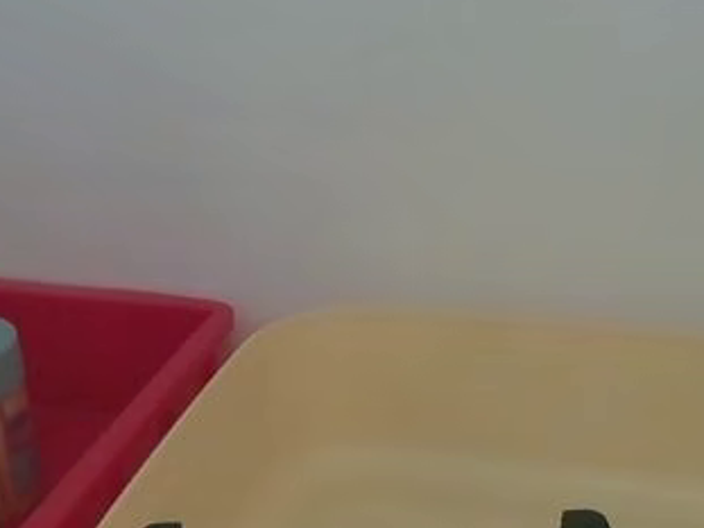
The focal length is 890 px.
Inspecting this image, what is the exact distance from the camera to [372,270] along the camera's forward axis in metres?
0.409

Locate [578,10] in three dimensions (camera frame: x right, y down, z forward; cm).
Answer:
(8.7, -9.7, 35.5)

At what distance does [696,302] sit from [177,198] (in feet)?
0.768

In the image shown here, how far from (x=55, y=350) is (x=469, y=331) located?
0.669ft

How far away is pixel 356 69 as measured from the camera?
0.378 m

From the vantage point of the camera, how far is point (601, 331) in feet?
1.170

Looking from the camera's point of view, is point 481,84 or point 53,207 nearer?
point 481,84

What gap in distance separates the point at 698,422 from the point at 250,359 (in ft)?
0.589

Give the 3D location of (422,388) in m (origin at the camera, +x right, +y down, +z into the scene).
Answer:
(0.031, 0.056, 0.398)

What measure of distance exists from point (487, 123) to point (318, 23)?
0.264 ft

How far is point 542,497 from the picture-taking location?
379 millimetres

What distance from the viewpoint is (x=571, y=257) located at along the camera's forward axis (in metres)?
0.389

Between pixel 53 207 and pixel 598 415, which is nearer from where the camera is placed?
pixel 598 415

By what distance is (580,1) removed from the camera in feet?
1.159

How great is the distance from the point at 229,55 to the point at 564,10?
5.40 inches

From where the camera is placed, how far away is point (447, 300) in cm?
40.5

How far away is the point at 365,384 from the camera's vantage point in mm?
404

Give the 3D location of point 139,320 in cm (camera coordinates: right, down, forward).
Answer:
(-10.1, 2.7, 42.0)

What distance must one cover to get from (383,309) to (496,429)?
7.3 centimetres

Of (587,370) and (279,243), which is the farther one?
(279,243)

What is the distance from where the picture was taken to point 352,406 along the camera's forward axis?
40.7 centimetres
